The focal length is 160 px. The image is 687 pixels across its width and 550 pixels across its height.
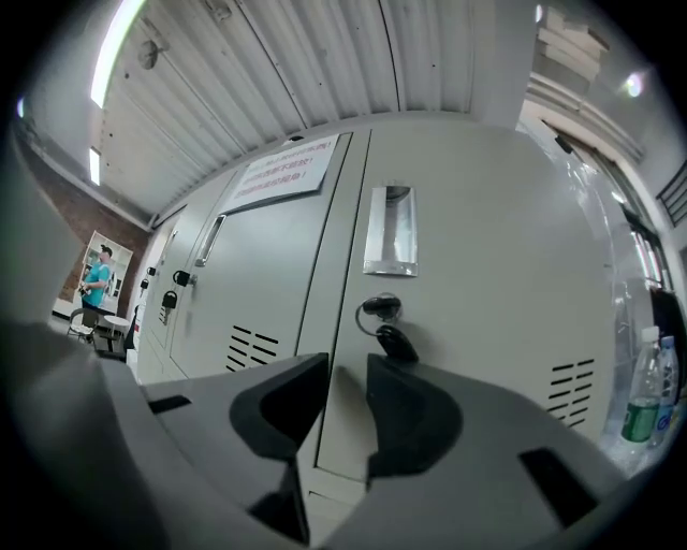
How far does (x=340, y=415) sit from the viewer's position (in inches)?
3.71

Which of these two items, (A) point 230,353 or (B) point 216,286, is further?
(B) point 216,286

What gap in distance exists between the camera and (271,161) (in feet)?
0.856

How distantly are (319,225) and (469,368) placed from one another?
0.176m

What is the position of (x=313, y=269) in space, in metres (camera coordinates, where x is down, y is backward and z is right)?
(-0.005, -0.145, -0.028)

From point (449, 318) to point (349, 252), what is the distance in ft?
0.306

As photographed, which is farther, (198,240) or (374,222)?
(198,240)

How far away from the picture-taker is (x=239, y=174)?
0.965 ft

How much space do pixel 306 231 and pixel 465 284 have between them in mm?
151

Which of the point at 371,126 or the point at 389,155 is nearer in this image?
the point at 389,155

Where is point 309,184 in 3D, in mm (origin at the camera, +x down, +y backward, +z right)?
(-115, -188, -45)

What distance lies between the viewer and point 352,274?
13.1 cm

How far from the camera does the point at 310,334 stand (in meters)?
0.123

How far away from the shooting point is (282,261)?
0.158m

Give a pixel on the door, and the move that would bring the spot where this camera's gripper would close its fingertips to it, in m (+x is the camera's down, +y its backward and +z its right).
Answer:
(484, 269), offset (-0.057, 0.005, 0.113)

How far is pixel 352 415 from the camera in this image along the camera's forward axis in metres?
0.093

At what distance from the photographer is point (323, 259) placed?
14.4 cm

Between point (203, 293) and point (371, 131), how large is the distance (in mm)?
355
